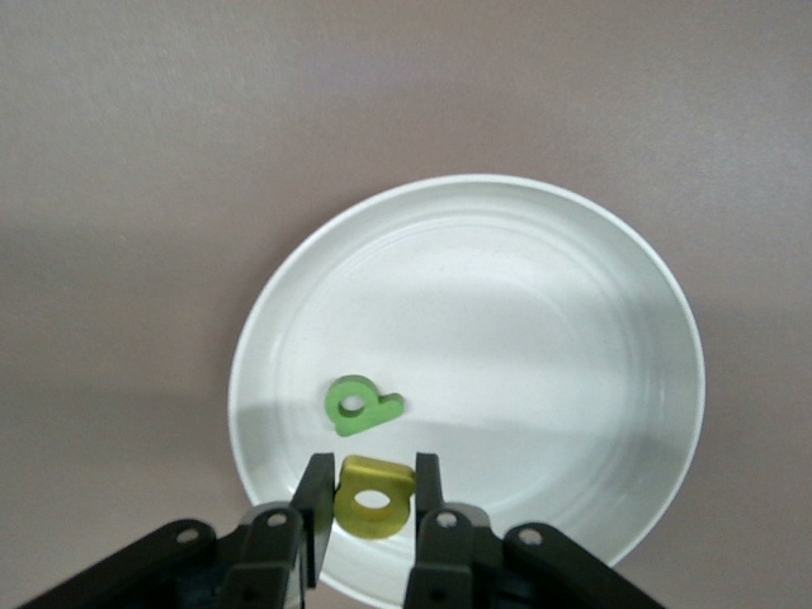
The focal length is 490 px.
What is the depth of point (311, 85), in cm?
19.7
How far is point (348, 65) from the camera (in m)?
0.196
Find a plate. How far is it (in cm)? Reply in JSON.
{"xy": [530, 330], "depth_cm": 21.8}
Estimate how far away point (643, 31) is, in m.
0.199
